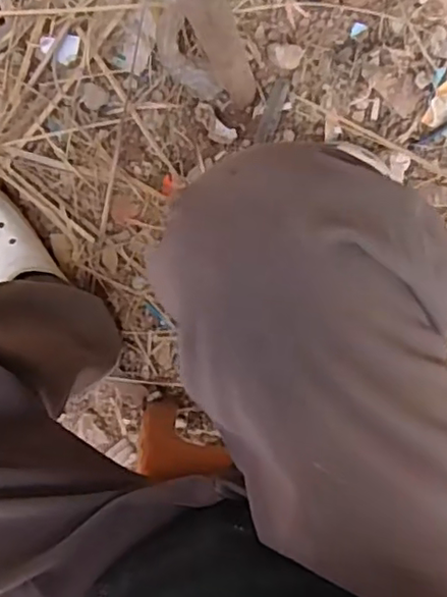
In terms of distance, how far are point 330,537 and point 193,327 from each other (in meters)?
0.144

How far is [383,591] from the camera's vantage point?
371 millimetres

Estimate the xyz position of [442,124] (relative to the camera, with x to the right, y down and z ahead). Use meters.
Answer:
(0.245, -0.200, 0.739)

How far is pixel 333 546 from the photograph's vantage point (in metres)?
0.357

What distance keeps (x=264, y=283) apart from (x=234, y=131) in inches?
21.49

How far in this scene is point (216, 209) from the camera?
0.278 metres

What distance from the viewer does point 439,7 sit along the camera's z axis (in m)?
0.725

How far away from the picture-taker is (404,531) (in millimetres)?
358

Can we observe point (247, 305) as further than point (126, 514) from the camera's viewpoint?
No

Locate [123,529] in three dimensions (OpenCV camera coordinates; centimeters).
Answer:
(-7.2, 16.0, 45.5)

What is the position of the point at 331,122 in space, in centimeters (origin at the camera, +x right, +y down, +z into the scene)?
(12.4, -20.9, 74.9)

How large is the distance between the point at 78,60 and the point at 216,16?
335 mm

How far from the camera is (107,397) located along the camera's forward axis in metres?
0.801

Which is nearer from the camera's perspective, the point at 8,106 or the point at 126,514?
the point at 126,514

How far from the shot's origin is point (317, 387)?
0.945ft

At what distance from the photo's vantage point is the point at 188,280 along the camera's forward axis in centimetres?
28.3

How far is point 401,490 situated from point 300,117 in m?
0.521

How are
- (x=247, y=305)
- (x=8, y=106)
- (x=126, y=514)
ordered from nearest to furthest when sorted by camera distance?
1. (x=247, y=305)
2. (x=126, y=514)
3. (x=8, y=106)

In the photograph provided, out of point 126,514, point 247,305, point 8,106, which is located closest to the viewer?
point 247,305

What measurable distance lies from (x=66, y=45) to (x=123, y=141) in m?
0.141

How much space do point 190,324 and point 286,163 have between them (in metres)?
0.086

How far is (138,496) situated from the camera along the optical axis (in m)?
0.465
